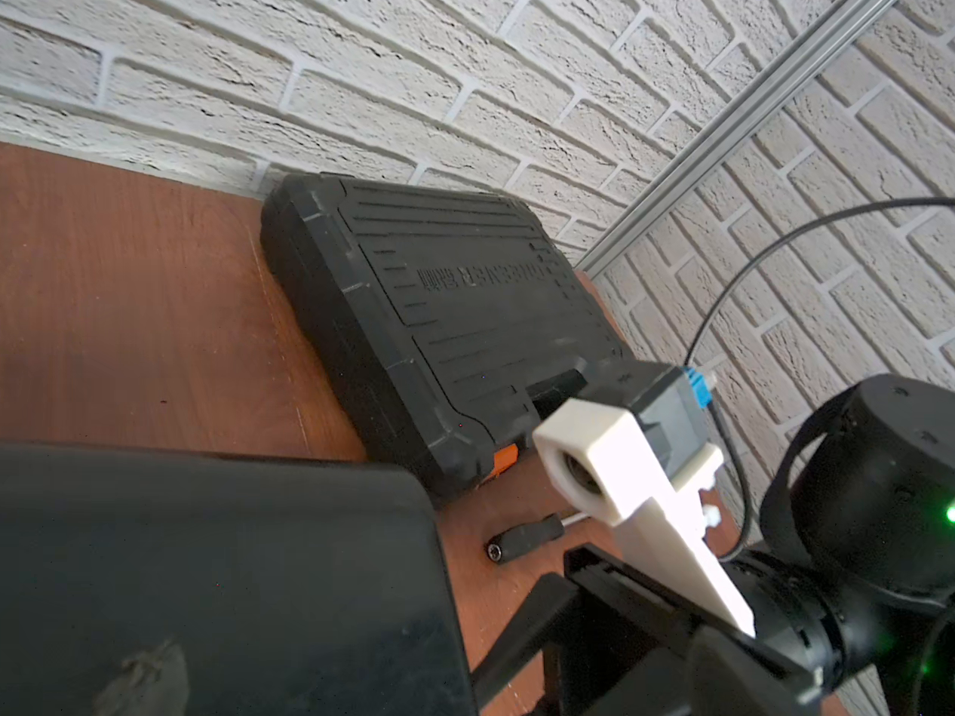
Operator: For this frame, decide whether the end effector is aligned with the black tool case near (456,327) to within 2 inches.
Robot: no
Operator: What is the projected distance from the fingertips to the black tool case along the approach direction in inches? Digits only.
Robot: 13
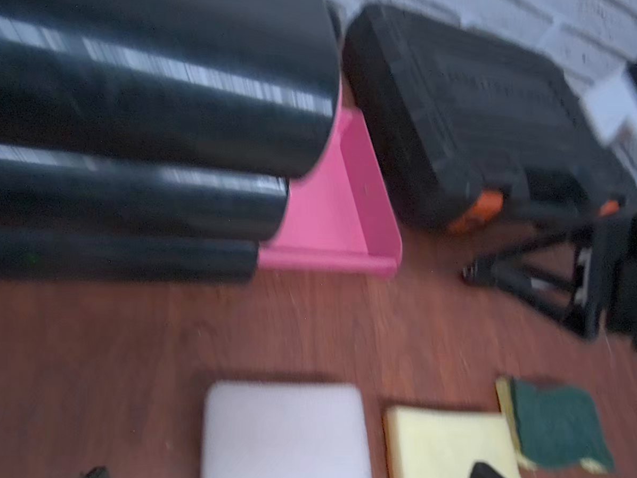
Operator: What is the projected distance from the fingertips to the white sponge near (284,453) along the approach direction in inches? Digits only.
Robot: 4
